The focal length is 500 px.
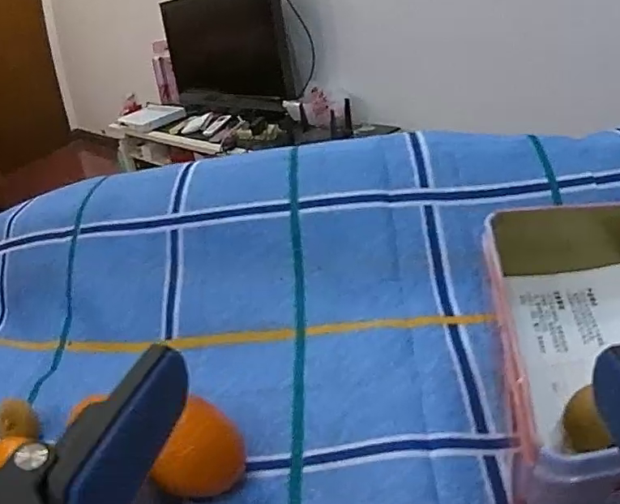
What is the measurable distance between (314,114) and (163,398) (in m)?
1.51

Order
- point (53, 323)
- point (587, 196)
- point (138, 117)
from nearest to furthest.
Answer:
point (587, 196) → point (53, 323) → point (138, 117)

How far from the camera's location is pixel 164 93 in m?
2.34

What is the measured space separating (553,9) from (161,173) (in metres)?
1.13

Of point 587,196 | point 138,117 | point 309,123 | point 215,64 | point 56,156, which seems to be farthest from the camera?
point 56,156

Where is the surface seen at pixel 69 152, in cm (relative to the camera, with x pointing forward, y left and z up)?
(383.7, 209.0, 79.5)

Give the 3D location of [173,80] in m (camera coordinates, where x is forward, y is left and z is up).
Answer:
(2.251, 0.688, 0.809)

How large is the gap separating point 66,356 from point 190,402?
0.14 meters

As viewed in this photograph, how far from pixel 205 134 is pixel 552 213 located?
1.71 m

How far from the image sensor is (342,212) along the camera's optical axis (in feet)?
0.95

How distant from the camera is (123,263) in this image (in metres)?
0.30

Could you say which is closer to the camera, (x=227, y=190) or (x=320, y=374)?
(x=320, y=374)

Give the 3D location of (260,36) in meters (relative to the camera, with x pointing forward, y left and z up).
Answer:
(1.616, 0.192, 0.745)

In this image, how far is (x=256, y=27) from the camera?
5.290ft

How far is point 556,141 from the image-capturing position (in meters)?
0.28

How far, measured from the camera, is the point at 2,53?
10.965ft

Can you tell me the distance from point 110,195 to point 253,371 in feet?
0.57

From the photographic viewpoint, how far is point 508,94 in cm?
123.7

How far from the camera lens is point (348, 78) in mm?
1615

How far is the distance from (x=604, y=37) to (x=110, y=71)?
2962mm

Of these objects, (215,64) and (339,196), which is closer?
(339,196)

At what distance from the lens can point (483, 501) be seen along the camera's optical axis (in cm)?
15.8

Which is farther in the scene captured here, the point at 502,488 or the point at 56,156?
the point at 56,156
